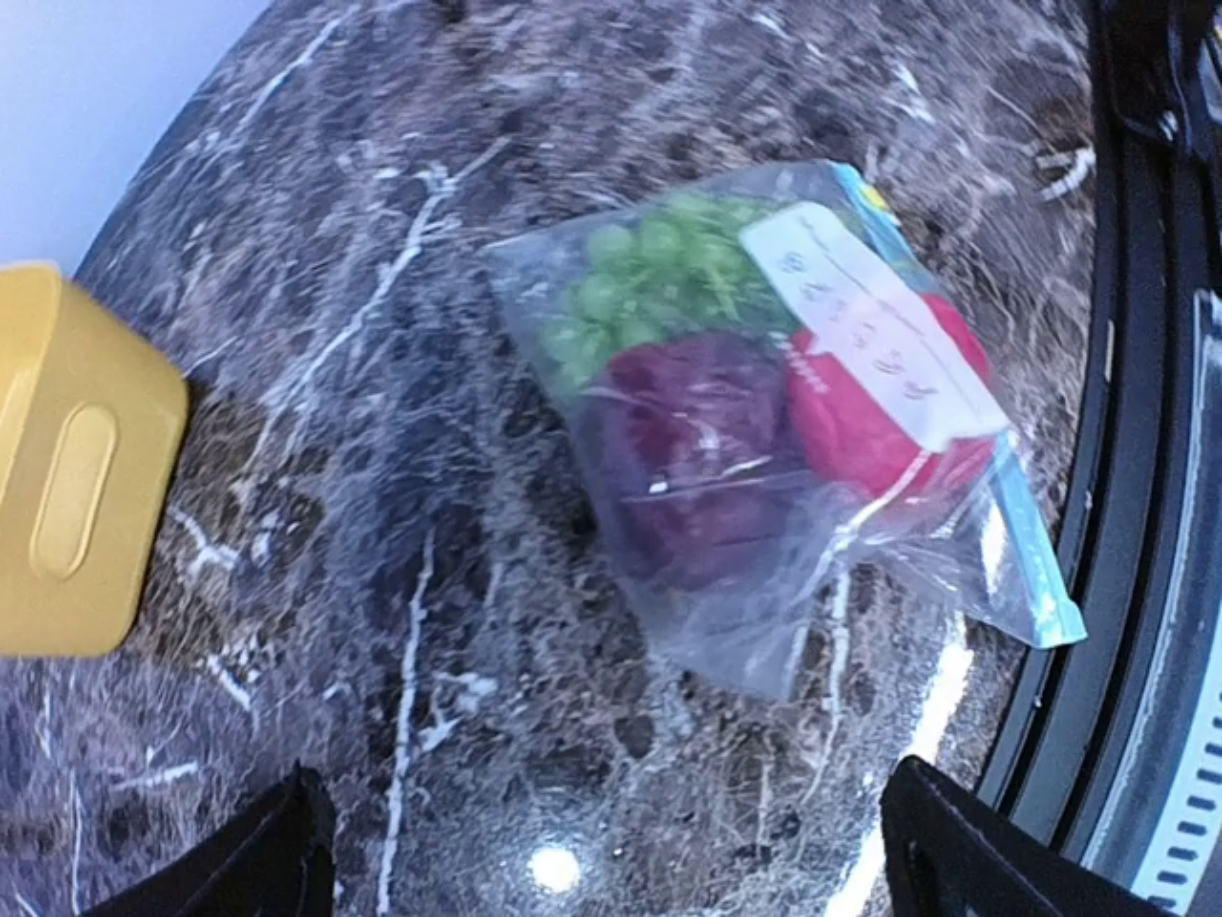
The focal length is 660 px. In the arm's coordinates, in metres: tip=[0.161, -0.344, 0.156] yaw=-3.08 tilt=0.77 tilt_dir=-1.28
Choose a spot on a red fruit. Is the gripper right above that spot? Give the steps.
Red fruit: at (854, 444)
Where the gripper would land: (693, 731)
Gap right in the image ≈ 0.056 m
Gap up in the image ≈ 0.080 m
Image right, in the arm's axes = (cos(yaw), sin(yaw)) = (cos(-3.08), sin(-3.08)) = (-0.998, -0.062)
Image up, in the arm's axes = (-sin(yaw), cos(yaw)) = (0.062, -0.998)
Move = gap right × image right + gap up × image up = 0.056 × (-0.998, -0.062) + 0.080 × (0.062, -0.998) = (-0.051, -0.083) m
Target = tip + move = (0.161, -0.344) + (-0.051, -0.083) = (0.110, -0.427) m
Distance to move = √((-0.051)² + (-0.083)²) = 0.097 m
Lined up (within 0.02 m)? 0.097 ≥ 0.02, so no
